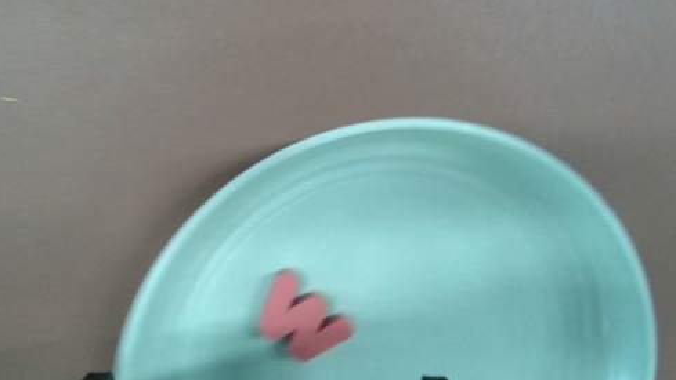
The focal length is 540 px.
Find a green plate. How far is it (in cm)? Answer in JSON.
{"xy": [477, 266], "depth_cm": 20.6}
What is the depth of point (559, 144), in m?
0.211
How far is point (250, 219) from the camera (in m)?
0.187
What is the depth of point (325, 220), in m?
0.196
